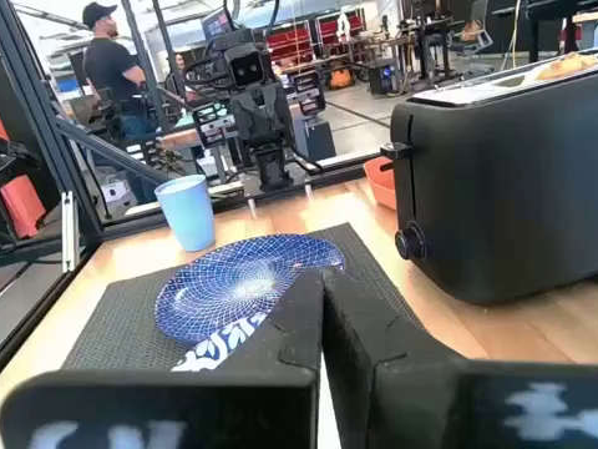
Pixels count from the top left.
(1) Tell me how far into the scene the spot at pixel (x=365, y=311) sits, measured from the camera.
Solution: Depth: 0.078 m.
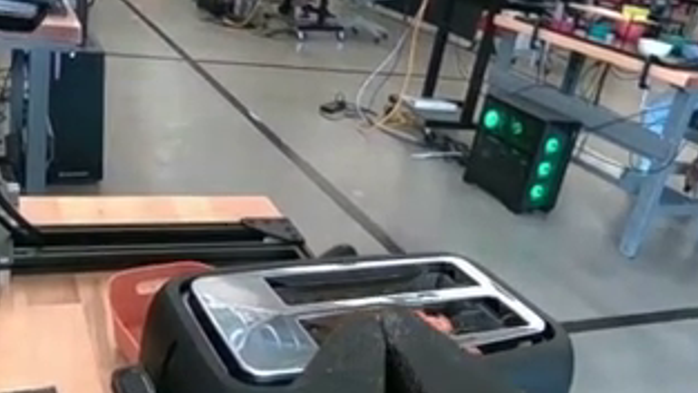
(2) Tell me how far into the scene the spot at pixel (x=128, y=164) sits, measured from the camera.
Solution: Depth: 3.189 m.
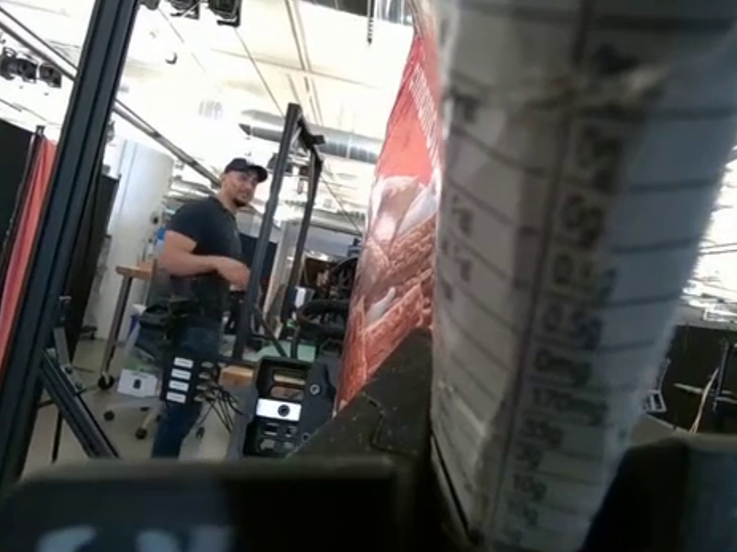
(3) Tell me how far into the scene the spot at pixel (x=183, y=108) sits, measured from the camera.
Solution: Depth: 4.839 m.
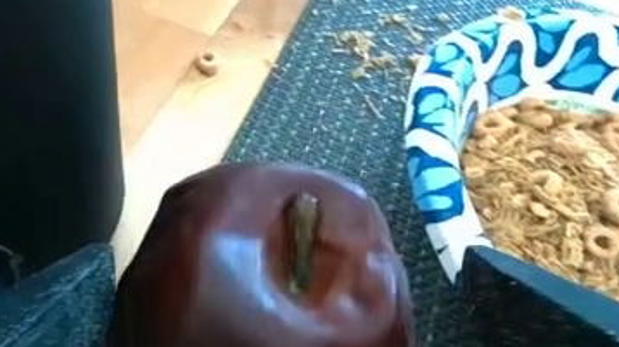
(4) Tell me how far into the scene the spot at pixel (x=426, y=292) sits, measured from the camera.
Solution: Depth: 0.190 m.
